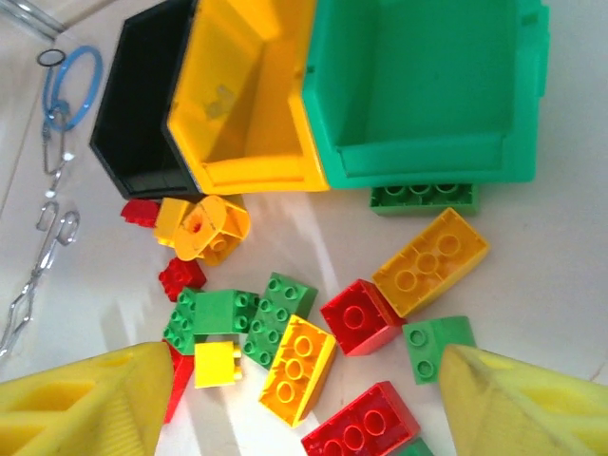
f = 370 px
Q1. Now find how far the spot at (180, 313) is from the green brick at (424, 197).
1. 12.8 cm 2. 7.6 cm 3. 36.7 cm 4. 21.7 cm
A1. 4. 21.7 cm

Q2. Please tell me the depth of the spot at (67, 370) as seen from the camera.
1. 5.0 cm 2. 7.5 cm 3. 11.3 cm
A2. 2. 7.5 cm

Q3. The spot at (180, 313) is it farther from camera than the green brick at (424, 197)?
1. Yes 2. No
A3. 1. Yes

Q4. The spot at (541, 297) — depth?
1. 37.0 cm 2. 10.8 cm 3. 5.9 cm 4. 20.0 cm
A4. 4. 20.0 cm

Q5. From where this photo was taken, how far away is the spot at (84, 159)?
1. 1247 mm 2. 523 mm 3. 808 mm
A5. 2. 523 mm

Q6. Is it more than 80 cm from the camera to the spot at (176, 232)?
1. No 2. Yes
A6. 1. No

